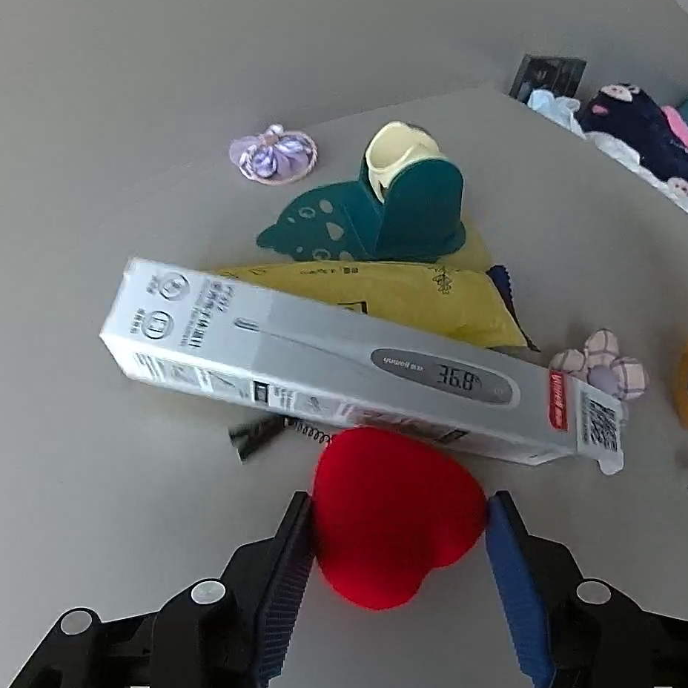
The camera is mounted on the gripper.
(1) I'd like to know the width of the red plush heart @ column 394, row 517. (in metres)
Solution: 0.043 m.
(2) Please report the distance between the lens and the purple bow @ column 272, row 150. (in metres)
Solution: 0.200 m.
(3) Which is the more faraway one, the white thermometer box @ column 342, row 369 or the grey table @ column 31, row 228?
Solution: The grey table.
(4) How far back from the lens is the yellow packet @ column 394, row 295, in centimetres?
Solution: 15.7 cm.
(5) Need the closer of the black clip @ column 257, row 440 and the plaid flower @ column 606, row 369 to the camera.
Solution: The black clip.
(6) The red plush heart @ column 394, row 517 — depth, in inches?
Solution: 4.3 in.
